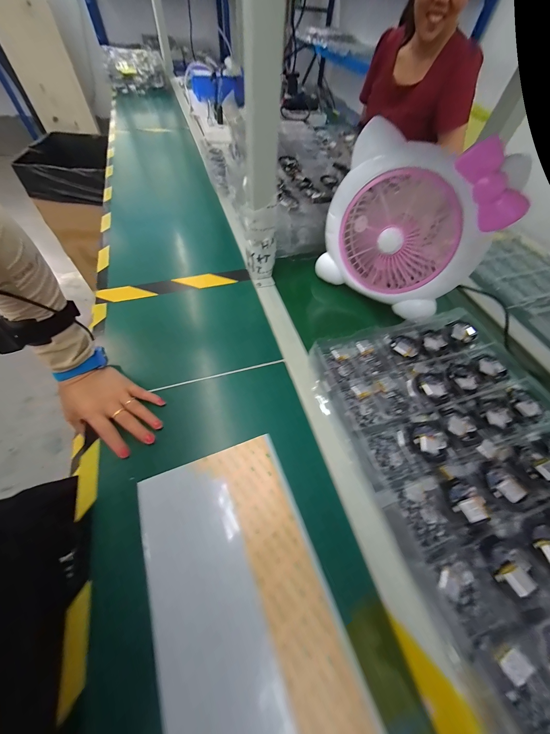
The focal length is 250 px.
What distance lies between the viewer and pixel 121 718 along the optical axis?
0.729ft

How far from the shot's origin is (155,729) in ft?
0.705

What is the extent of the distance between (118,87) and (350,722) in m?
2.144

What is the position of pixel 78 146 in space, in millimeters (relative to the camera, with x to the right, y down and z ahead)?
(-805, -900, 1018)

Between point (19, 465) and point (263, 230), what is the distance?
1.315 m

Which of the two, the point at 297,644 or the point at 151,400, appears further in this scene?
the point at 151,400

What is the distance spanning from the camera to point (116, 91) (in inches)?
48.77

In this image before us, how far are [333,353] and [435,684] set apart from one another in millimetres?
370

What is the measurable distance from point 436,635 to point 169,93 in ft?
6.832

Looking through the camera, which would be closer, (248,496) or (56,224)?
(248,496)

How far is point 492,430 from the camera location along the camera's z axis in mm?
341

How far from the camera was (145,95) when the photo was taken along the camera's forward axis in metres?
1.278

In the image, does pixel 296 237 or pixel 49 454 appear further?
pixel 49 454

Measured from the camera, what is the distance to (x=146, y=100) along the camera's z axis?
50.52 inches

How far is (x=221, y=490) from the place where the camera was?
31.4cm

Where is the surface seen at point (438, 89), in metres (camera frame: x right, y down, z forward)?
(0.588, -0.999, 0.897)

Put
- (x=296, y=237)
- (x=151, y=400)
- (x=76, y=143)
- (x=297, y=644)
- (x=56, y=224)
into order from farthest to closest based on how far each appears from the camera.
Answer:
1. (x=56, y=224)
2. (x=76, y=143)
3. (x=296, y=237)
4. (x=151, y=400)
5. (x=297, y=644)

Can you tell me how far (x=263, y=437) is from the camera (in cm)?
34.3

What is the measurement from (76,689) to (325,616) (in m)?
0.225

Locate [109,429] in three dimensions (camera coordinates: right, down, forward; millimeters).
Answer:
(-214, 81, 323)

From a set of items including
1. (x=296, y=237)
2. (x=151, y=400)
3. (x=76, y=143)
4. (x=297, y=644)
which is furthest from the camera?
(x=76, y=143)

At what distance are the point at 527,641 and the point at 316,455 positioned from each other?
0.994 feet

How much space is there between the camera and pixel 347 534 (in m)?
0.372
